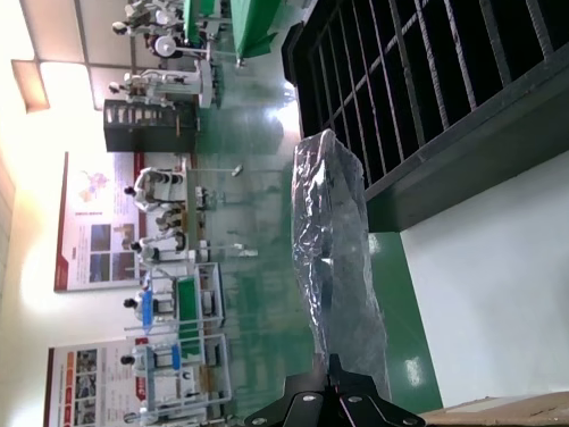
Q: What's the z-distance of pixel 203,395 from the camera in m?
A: Approximately 6.70 m
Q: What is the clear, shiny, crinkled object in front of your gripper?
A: It is a piece of clear plastic packaging, like a bag or wrapper.
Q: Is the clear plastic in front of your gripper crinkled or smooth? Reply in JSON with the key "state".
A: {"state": "crinkled"}
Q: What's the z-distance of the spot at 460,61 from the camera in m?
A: Approximately 0.38 m
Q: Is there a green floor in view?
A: Yes, there is.
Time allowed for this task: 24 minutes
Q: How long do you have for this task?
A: I have 24 minutes for this task.
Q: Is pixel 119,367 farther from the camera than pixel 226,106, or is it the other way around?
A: Pixel 119,367
